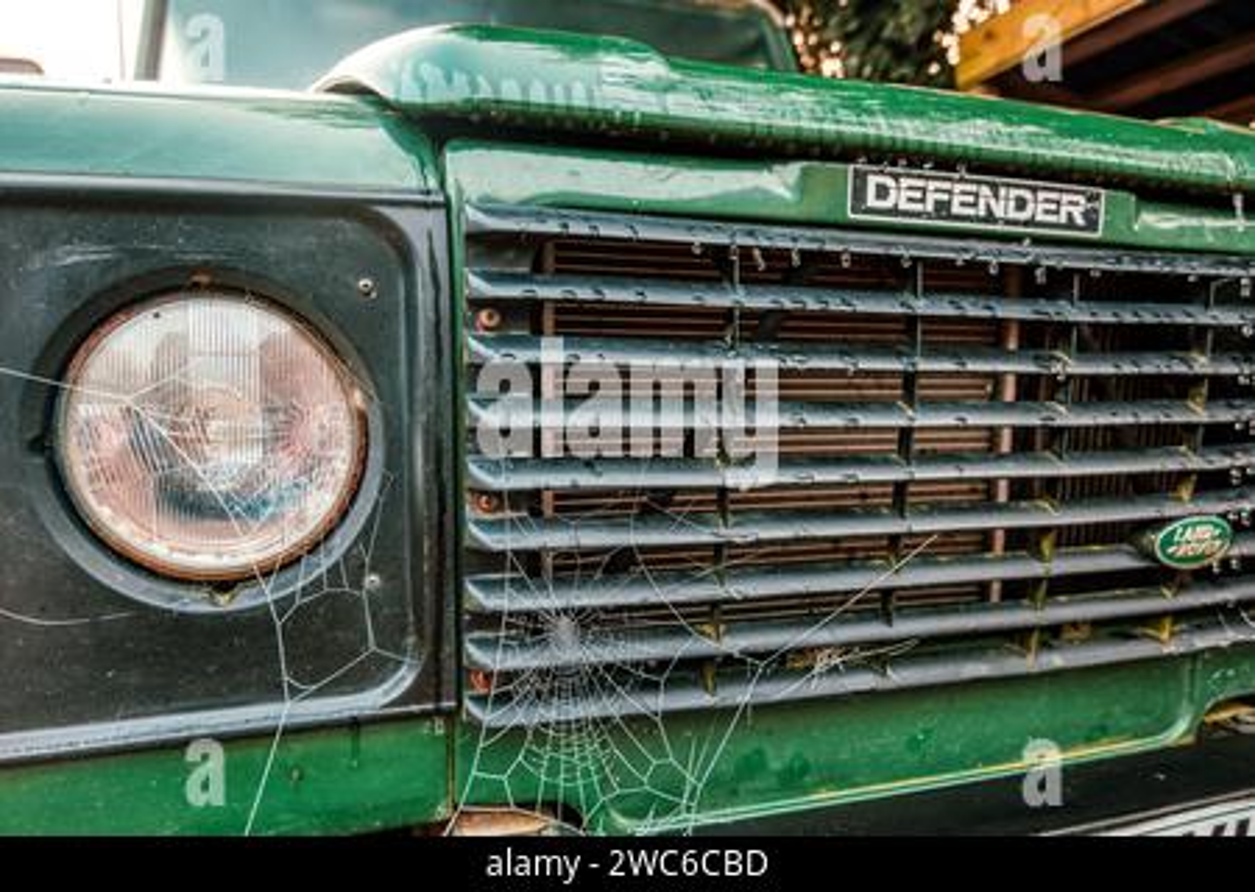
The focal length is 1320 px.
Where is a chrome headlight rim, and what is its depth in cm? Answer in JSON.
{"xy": [246, 572], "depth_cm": 76.3}
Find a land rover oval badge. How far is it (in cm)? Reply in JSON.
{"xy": [1192, 542], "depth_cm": 98.2}
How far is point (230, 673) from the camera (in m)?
0.765
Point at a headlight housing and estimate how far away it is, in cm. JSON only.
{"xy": [210, 436], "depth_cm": 74.3}
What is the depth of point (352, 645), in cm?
78.9
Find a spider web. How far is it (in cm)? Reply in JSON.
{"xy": [595, 675], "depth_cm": 83.4}
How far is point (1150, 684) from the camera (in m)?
1.008
